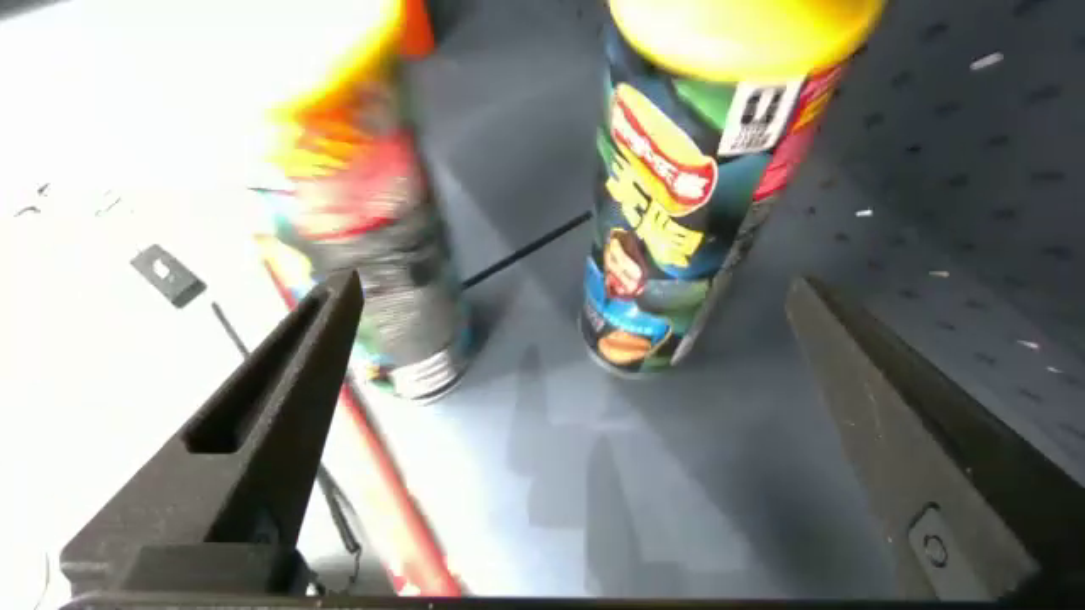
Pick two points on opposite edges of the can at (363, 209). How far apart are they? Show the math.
True size ≈ 5.0 cm
Edges: (275, 229), (430, 195)
Apparent size = sqrt((430 - 275)^2 + (229 - 195)^2) = 159 px
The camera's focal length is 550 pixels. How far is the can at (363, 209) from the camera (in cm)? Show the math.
Depth = focal length * true size / apparent size = 550 * 5.0 / 159 = 17.3 cm
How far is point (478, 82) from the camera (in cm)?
45.1
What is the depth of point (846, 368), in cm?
10.0
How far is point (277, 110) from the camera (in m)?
0.13
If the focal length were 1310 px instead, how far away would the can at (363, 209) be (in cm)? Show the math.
Depth = focal length * true size / apparent size = 1310 * 5.0 / 159 = 41.2 cm
